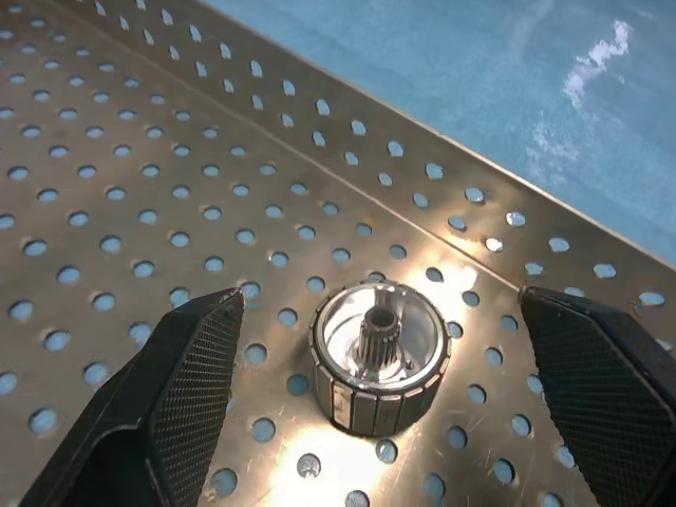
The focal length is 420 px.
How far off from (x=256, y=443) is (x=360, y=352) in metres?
0.04

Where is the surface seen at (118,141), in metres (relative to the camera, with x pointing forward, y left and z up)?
(0.192, 0.097, 0.050)

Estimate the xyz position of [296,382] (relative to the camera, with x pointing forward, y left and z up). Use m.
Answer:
(0.137, 0.011, -0.043)

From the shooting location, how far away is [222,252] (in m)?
0.17

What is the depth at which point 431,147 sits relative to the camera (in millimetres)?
165

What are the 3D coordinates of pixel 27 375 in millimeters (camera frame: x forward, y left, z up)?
(134, 97, -40)

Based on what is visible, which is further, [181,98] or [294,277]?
[181,98]

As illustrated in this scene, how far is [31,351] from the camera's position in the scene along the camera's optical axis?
0.14 m

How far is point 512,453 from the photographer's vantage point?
129mm

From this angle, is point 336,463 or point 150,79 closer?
point 336,463

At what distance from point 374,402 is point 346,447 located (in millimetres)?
25

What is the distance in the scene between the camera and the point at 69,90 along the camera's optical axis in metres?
0.21

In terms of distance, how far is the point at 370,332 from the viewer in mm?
111

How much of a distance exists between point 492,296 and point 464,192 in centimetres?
4.1

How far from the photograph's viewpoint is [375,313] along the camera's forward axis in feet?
0.37

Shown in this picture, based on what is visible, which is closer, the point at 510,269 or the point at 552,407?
the point at 552,407

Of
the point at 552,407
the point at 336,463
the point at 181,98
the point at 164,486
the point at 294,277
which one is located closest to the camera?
the point at 164,486

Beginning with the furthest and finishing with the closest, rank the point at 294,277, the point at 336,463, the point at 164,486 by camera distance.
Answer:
the point at 294,277 > the point at 336,463 > the point at 164,486

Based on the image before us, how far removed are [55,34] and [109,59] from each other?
3.6 cm

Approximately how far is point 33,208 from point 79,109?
0.06 metres

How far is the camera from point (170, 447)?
63 mm

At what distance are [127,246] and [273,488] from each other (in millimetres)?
104

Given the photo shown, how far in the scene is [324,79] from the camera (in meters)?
0.18
